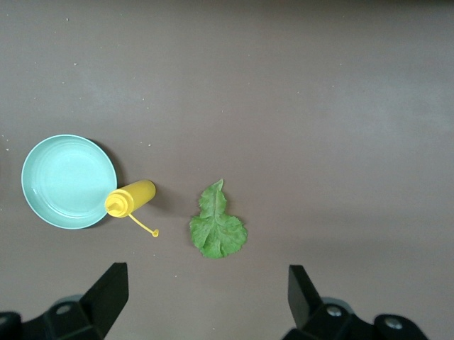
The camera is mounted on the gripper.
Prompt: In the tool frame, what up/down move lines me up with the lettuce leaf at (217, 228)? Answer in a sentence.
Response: Go 11.1 cm down.

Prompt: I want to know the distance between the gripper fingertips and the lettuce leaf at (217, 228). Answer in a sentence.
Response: I estimate 42.7 cm.

